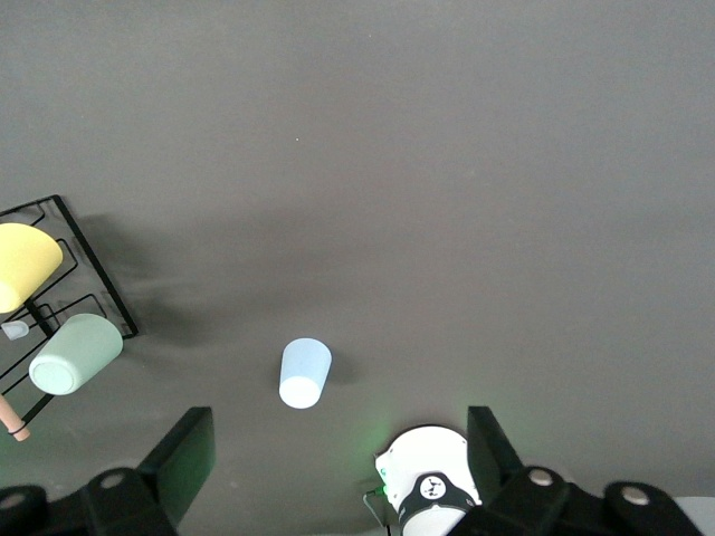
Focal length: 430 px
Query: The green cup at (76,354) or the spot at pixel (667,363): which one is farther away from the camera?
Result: The spot at pixel (667,363)
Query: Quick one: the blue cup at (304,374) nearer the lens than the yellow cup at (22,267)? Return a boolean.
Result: False
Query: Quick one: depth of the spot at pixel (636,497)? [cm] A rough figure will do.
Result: Around 9 centimetres
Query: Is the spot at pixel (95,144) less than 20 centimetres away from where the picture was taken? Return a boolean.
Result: False
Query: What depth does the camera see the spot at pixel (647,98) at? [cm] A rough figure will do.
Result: Around 51 centimetres
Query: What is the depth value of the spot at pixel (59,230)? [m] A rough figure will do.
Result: Around 0.59 metres
